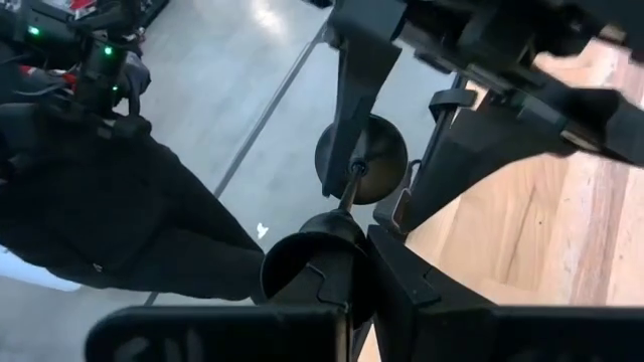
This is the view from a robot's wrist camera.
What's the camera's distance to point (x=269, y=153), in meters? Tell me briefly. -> Estimated at 2.172 m.
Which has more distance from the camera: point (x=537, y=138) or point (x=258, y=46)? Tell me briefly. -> point (x=258, y=46)
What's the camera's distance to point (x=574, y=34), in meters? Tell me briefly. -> Roughly 0.122 m.
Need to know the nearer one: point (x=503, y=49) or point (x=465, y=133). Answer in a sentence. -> Pretty sure it's point (x=503, y=49).
